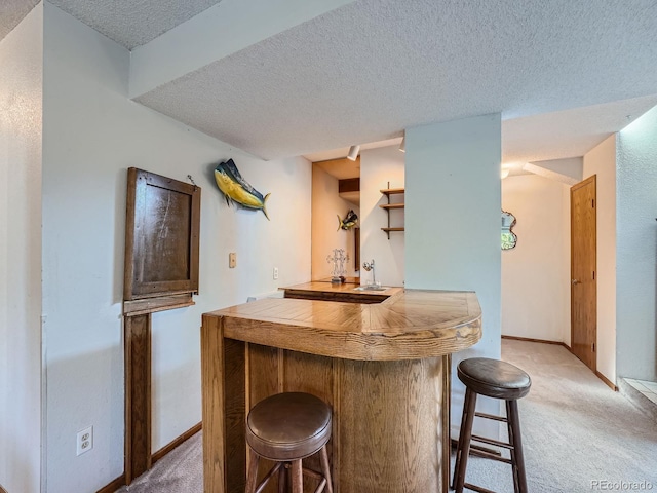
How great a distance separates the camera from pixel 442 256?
77.6 inches

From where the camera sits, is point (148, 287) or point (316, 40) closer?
point (316, 40)

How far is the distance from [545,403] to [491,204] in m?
1.99

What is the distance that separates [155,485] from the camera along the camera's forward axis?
1.62m

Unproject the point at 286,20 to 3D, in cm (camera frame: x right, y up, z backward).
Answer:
(-17, 93, -114)

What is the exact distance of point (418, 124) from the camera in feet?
6.56

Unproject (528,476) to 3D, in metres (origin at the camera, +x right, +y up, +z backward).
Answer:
(1.20, -1.37, -1.67)

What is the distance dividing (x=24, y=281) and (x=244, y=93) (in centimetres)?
151

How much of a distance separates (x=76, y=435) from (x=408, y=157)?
2573 mm

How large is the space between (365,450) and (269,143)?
2.20m

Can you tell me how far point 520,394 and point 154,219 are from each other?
2.25 meters

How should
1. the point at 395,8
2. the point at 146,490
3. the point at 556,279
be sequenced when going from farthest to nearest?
the point at 556,279 > the point at 146,490 > the point at 395,8

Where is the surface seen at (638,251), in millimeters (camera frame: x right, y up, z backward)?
(2938, -44, -2652)

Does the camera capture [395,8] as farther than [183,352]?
No

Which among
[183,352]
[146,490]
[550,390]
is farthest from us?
[550,390]

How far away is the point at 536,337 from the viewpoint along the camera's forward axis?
4117mm

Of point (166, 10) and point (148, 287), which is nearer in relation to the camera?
point (166, 10)

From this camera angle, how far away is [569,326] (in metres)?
3.83

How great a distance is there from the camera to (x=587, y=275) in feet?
10.7

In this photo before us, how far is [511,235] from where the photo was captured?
423 centimetres

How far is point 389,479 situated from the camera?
116cm

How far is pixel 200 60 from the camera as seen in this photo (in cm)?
139

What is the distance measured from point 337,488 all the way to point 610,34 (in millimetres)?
2219
